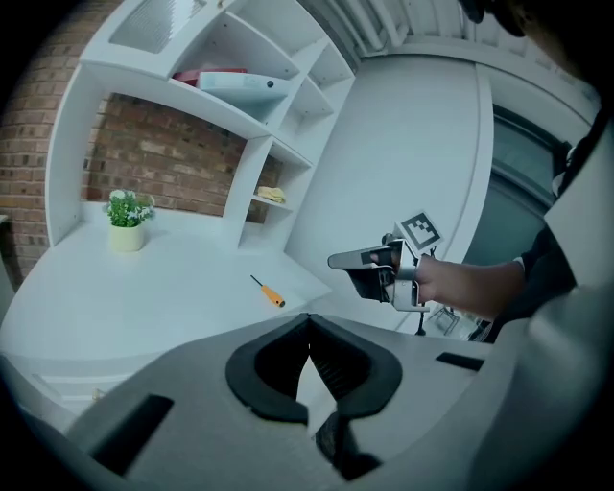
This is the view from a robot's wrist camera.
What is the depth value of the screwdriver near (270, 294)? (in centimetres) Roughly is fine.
42 cm.
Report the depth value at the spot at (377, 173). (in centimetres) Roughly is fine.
81 cm.
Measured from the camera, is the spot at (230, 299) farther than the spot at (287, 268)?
Nope.
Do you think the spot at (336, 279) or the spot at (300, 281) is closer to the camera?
The spot at (300, 281).
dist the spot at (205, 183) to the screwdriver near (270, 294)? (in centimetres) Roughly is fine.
66 cm.
